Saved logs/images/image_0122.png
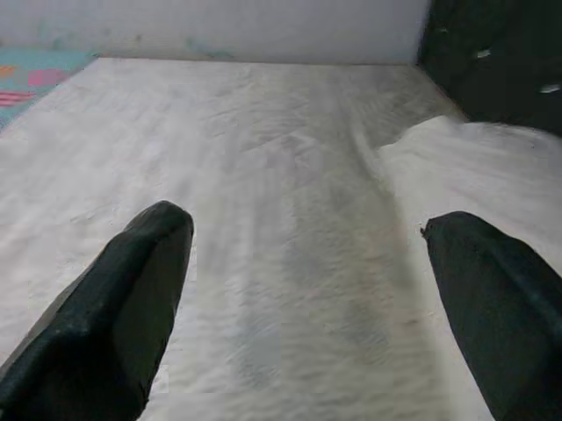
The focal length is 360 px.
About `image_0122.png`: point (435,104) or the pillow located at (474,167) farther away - Point (435,104).
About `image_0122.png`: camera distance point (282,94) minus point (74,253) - 20.6 inches.
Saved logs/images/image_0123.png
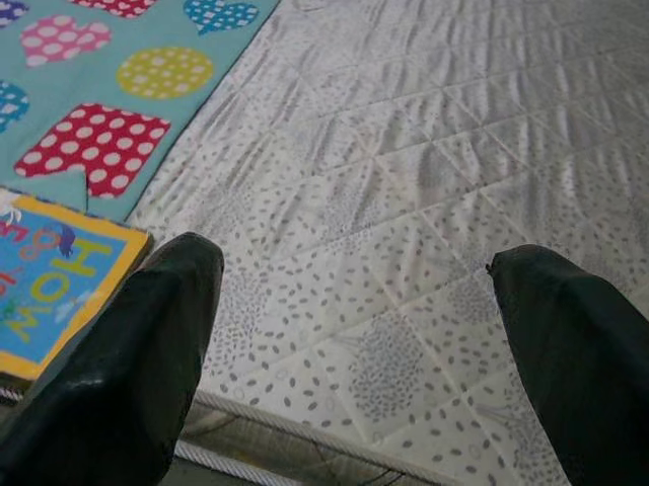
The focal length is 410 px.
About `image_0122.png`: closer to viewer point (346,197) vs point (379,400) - Point (379,400).
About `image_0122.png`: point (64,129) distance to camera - 35.2 inches.
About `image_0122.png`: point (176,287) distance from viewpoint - 3.6 inches.
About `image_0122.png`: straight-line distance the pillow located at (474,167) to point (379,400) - 13.9 inches.
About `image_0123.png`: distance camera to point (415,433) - 14.1 inches.
